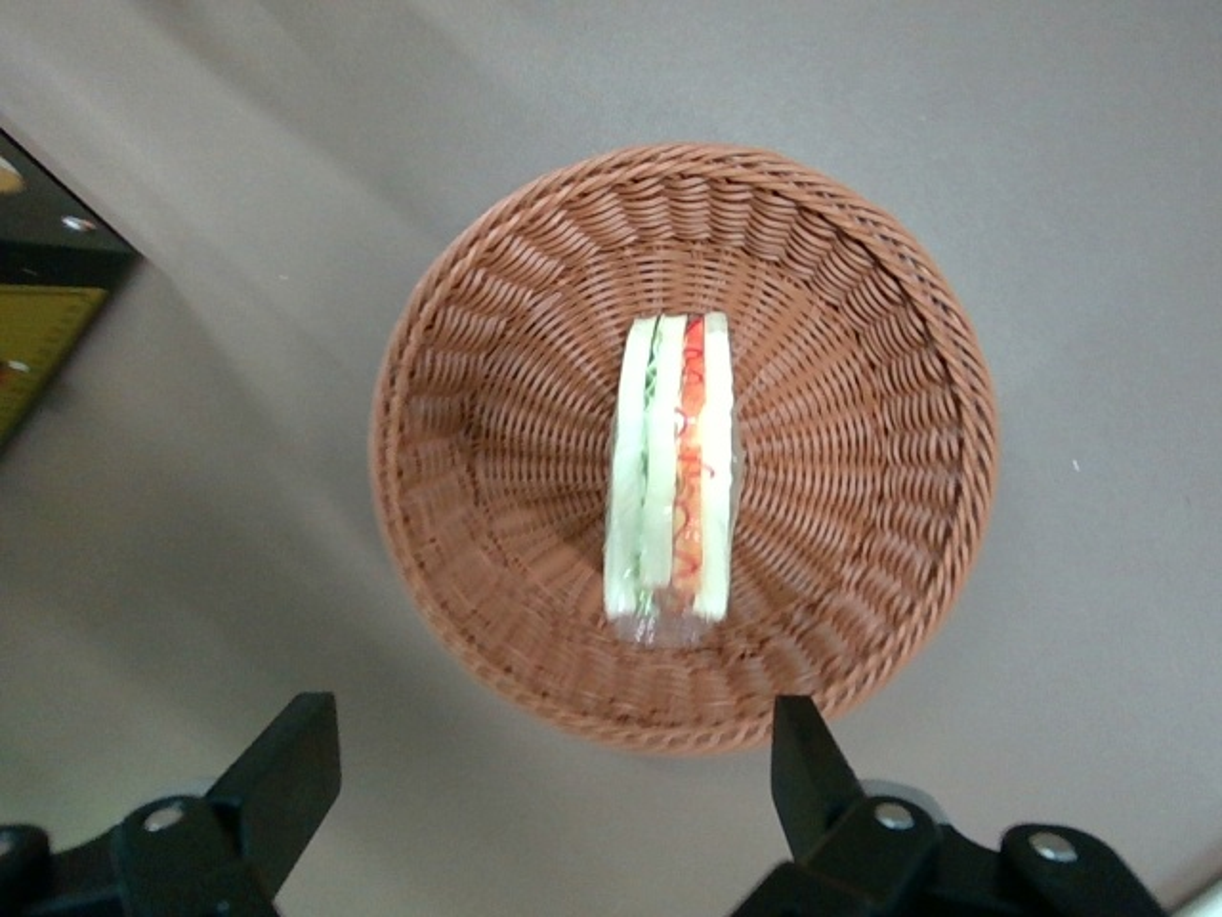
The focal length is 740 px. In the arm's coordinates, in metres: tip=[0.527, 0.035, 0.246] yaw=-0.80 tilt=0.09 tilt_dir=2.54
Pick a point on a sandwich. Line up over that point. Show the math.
Sandwich: at (669, 478)
Spot straight below the gripper: (614, 533)
Gap right in the picture ≈ 0.022 m
Gap up in the picture ≈ 0.020 m
Picture right, in the arm's axes = (cos(yaw), sin(yaw)) = (cos(-0.80), sin(-0.80)) = (0.697, -0.717)
Picture up, in the arm's axes = (-sin(yaw), cos(yaw)) = (0.717, 0.697)
Move = gap right * picture right + gap up * picture up = 0.022 * (0.697, -0.717) + 0.020 * (0.717, 0.697) = (0.030, -0.002) m
New position = tip + move = (0.527, 0.035) + (0.030, -0.002) = (0.557, 0.033) m
Length of the move = sqrt(0.030^2 + (-0.002)^2) = 0.030 m
Already lined up (within 0.02 m)? 0.030 >= 0.02, so no
